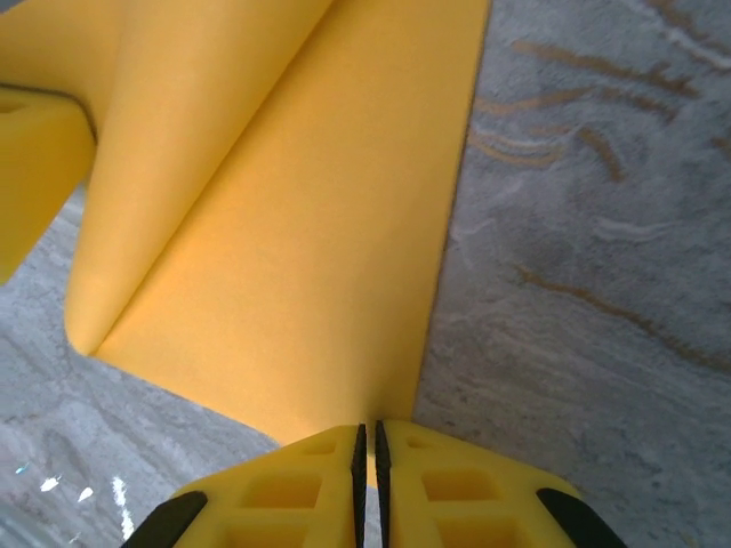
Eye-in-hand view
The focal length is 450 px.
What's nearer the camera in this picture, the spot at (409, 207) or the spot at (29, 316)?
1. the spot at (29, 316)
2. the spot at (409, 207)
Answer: 2.
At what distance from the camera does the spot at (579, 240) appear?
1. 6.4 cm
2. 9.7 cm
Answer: 1.
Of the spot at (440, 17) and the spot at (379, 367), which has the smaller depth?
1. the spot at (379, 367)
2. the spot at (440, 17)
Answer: 2.
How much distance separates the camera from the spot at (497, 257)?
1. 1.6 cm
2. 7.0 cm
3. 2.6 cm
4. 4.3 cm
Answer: 2.
